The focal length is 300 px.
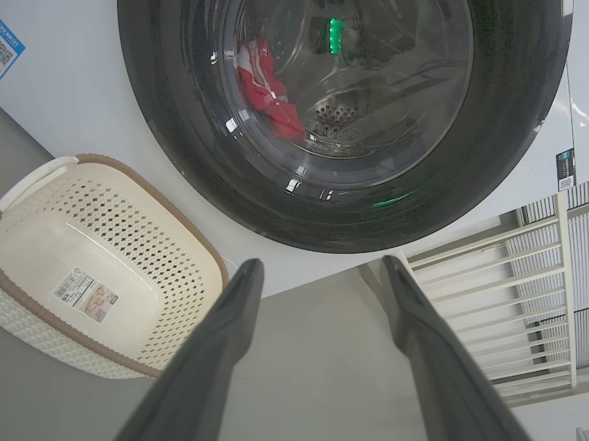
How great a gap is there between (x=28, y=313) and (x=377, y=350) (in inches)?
55.13

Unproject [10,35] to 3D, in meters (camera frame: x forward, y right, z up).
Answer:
(0.391, -0.343, 0.225)

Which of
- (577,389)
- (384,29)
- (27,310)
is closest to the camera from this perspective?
(27,310)

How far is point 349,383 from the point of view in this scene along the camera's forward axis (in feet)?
3.459

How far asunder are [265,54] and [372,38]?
0.503 ft

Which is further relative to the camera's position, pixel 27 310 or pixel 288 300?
pixel 288 300

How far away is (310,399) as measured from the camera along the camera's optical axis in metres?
0.829

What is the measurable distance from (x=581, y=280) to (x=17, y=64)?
241.5 centimetres

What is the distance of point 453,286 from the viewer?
1.781 m

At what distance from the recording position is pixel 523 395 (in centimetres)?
209.5

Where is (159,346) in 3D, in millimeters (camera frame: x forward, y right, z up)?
(477, -205, -196)

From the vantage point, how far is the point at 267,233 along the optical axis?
0.456 meters

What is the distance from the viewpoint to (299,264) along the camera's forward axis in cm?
54.8

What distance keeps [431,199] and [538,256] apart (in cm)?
164.6

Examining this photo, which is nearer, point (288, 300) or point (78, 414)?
point (78, 414)

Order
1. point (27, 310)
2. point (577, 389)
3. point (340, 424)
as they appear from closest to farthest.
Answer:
point (27, 310)
point (340, 424)
point (577, 389)

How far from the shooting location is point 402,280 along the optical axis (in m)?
0.082

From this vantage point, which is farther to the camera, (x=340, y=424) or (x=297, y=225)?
(x=340, y=424)

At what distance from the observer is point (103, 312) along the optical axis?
1.581 ft

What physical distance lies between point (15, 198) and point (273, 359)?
629 mm

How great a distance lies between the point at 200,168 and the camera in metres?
0.420

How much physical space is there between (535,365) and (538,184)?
247.7 centimetres

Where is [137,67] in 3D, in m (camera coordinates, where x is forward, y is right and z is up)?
(0.358, -0.173, 0.171)
